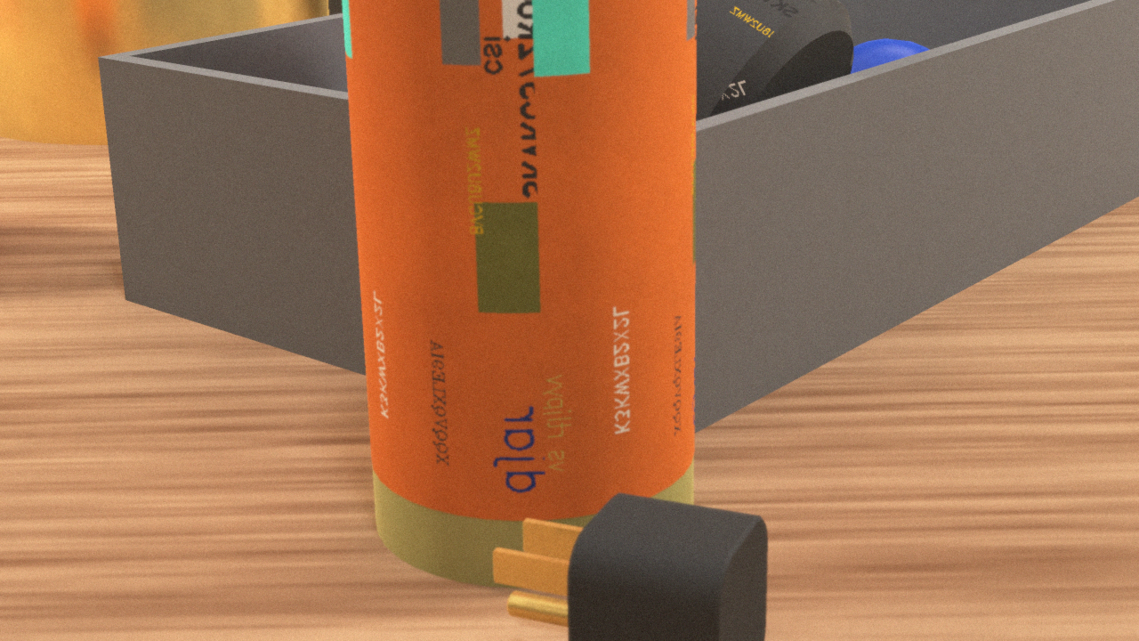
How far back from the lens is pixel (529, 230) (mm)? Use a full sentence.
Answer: Along the camera's viewing axis, pixel (529, 230) is 311 millimeters out.
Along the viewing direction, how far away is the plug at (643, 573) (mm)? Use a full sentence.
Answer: The z-distance from the camera to the plug at (643, 573) is 280 millimeters.
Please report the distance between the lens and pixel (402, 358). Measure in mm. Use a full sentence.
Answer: Pixel (402, 358) is at a depth of 330 millimeters.
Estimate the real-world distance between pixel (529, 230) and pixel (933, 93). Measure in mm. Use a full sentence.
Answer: A string stretched from pixel (529, 230) to pixel (933, 93) would measure 197 millimeters.
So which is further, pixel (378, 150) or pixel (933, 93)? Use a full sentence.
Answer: Of pixel (378, 150) and pixel (933, 93), the camera is farther from pixel (933, 93).
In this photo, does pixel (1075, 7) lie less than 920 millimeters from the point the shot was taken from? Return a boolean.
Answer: true
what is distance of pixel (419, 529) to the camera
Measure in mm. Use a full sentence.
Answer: Seen from the camera, pixel (419, 529) lies at a depth of 341 millimeters.
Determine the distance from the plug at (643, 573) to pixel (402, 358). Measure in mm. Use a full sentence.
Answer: Measured in 3D, the distance from the plug at (643, 573) to pixel (402, 358) is 76 millimeters.
